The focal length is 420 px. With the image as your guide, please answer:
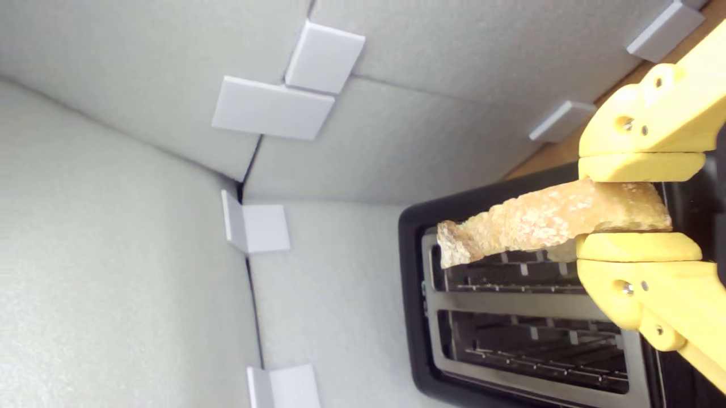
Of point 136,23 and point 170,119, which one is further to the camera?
point 170,119

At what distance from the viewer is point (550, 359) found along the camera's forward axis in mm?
439

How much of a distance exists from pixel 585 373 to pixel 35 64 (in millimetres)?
595

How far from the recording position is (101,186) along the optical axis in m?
0.431

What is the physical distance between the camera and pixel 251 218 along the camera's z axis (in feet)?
2.113

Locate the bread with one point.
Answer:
[545,221]

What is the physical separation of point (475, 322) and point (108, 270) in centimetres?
40.9

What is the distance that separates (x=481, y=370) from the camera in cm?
45.0

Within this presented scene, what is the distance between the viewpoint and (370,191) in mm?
715

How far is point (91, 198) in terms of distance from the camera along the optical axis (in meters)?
0.414

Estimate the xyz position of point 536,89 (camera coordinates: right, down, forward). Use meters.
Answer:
(0.248, -0.161, 0.568)

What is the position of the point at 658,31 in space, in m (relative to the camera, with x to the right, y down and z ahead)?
(0.372, -0.215, 0.503)

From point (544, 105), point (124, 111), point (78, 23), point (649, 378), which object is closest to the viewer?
point (649, 378)

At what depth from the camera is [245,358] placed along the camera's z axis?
1.618ft

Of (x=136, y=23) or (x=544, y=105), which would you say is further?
(x=544, y=105)

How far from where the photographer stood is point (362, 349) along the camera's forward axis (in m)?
0.598

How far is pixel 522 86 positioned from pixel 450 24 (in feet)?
0.534

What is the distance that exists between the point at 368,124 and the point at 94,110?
0.321 metres
